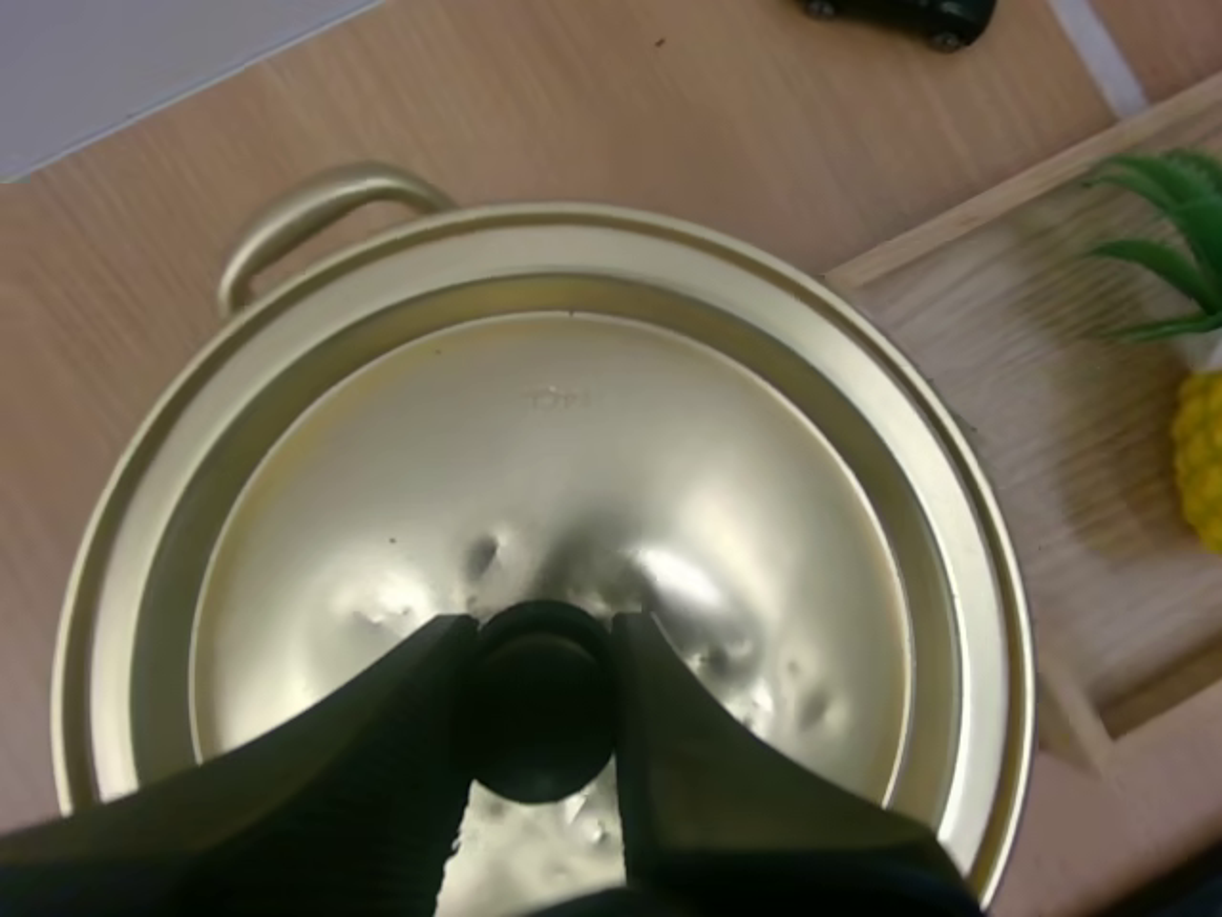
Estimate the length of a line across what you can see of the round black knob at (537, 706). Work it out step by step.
Actual span ≈ 3.0 cm
Endpoints: (537, 602), (537, 803)
Apparent span = 803 − 602 = 201 px
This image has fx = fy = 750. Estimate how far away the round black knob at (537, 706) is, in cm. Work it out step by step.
Depth = focal length × actual span ÷ apparent span = 750 × 3.0 ÷ 201 = 11.2 cm
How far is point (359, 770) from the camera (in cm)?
7.6
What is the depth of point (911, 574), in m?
0.15
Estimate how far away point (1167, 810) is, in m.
0.23
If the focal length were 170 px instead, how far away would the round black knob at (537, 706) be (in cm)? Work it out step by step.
Depth = focal length × actual span ÷ apparent span = 170 × 3.0 ÷ 201 = 2.5 cm
